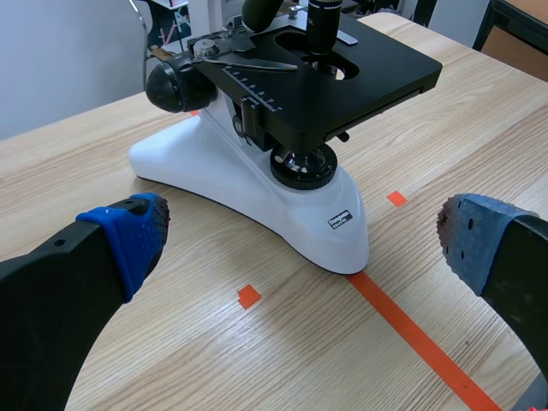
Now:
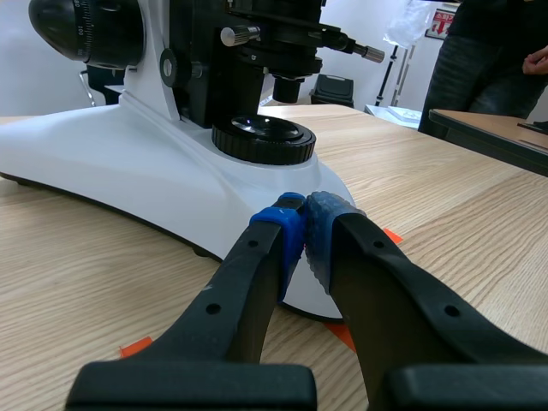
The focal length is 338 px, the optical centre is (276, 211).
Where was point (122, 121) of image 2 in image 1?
[208, 140]
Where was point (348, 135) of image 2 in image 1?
hidden
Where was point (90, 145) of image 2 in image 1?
[193, 164]
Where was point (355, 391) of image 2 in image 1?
[353, 311]
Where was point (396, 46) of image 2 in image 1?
out of view
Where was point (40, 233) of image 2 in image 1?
[175, 219]
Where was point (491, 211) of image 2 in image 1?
[497, 159]
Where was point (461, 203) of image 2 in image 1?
[471, 153]
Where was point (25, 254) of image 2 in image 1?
[174, 236]
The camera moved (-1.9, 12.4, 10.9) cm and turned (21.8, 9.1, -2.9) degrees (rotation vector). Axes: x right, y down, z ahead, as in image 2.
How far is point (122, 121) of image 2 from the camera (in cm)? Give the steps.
In image 1: (208, 140)
Lens distortion: small
Without the rotation = (208, 140) rotated by (-21.8, -9.1, 2.9) degrees = (151, 265)
Disparity in y = 265 - 121 = 144 px
Pixels from centre = 265 - 211 = 54 px
Depth = (focal length * move down - pixels from centre * move ahead) / disparity = (338 * 12.4 - 54 * 10.9) / 144 = (4191.2 - 588.6) / 144 = 3602.6 / 144 = 25.0 cm
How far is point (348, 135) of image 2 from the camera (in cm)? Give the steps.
In image 1: hidden, so can't triangulate
Depth: about 55.3 cm
